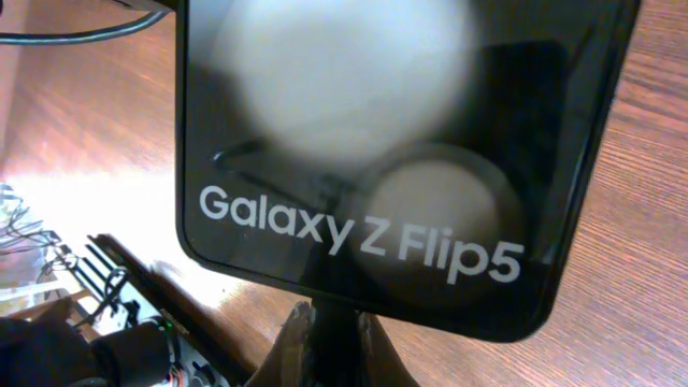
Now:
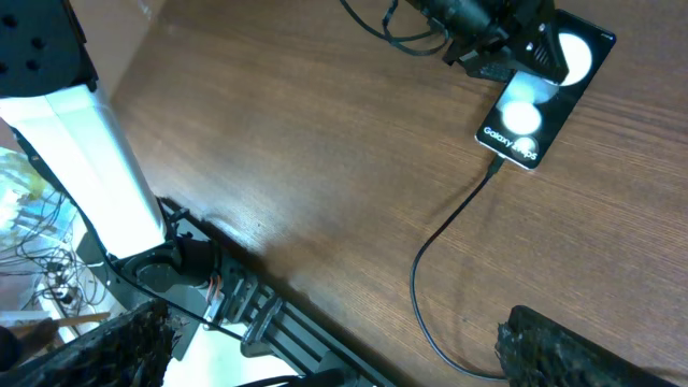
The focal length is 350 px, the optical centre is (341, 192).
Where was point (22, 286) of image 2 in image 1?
[31, 257]
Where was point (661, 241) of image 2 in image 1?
out of view
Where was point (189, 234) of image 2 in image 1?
[135, 306]
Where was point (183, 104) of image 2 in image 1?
[99, 96]
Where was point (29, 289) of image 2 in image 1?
[40, 259]
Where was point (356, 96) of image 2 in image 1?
hidden
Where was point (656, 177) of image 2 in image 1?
out of view
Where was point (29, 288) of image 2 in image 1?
[39, 258]
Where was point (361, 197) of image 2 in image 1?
hidden
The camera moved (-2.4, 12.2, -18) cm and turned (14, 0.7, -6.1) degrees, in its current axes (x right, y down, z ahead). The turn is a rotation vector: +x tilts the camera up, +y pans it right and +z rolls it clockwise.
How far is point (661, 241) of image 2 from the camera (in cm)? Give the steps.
In image 1: out of view, so can't triangulate
Depth by eye: about 30.1 cm
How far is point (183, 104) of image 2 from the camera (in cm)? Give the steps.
In image 1: (99, 96)
Lens distortion: small
Without the rotation = (99, 96) rotated by (-14, -0.7, 6.1) degrees = (110, 159)
Shift in x = 110 - 183 = -73 px
Pixels from centre = 110 - 341 = -231 px
Depth = (focal length * move right - pixels from centre * move ahead) / shift = (350 * (-2.4) - (-231) * (-18)) / (-73) = (-840 - 4158) / (-73) = -4998 / (-73) = 68.5 cm
